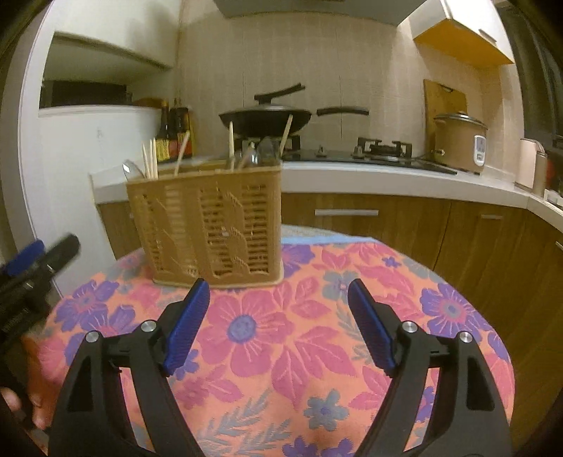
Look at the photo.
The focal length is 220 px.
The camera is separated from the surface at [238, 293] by 253 millimetres.
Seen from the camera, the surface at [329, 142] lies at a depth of 934 millimetres.
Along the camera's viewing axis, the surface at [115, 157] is 543 millimetres out.
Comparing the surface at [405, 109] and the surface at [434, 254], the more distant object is the surface at [405, 109].
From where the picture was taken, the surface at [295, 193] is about 440 millimetres away.
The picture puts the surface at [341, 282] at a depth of 267 millimetres.
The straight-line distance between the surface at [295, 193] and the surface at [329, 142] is 624 millimetres.
